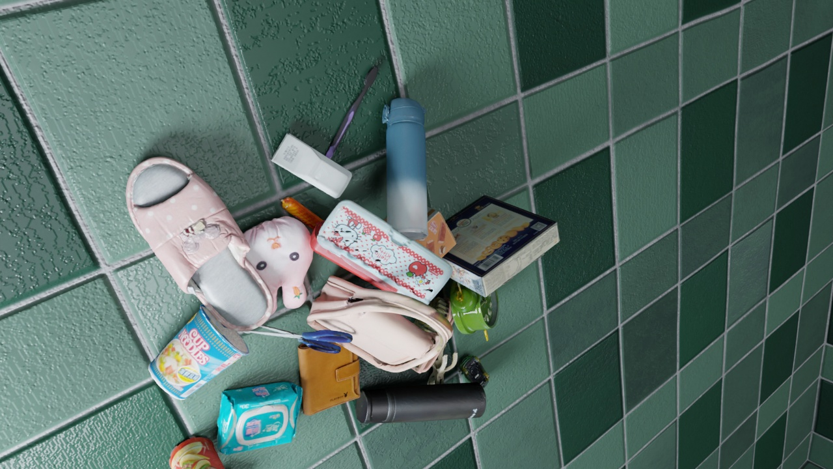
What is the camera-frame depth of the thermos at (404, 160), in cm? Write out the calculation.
Edges: (402, 97), (409, 238)
True size across the view ≈ 22.0 cm
Apparent size = √((409 - 402)² + (238 - 97)²) = 141 px
Focal length ≈ 600 px
Distance from the camera = focal length × true size / apparent size = 600 × 22.0 / 141 = 93.6 cm
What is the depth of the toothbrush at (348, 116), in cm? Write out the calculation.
Edges: (379, 62), (328, 158)
True size across the view ≈ 16.8 cm
Apparent size = √((379 - 328)² + (158 - 62)²) = 109 px
Distance from the camera = focal length × true size / apparent size = 600 × 16.8 / 109 = 92.5 cm
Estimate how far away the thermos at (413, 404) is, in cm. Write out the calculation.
Edges: (355, 404), (485, 399)
True size across the view ≈ 24.5 cm
Apparent size = √((485 - 355)² + (404 - 399)²) = 130 px
Distance from the camera = focal length × true size / apparent size = 600 × 24.5 / 130 = 113.1 cm
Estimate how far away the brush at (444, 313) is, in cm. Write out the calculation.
Edges: (444, 296), (417, 372)
True size across the view ≈ 15.0 cm
Apparent size = √((444 - 417)² + (372 - 296)²) = 81 px
Distance from the camera = focal length × true size / apparent size = 600 × 15.0 / 81 = 111.1 cm
